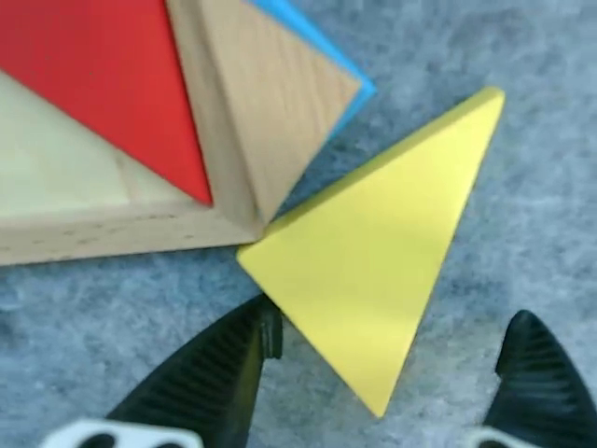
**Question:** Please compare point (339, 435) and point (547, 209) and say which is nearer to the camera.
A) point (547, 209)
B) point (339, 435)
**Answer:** A)

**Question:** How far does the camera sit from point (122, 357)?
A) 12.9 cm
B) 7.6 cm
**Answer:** A)

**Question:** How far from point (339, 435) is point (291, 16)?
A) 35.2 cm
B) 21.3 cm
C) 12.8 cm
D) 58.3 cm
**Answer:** C)

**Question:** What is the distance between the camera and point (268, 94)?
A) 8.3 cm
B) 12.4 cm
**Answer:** A)

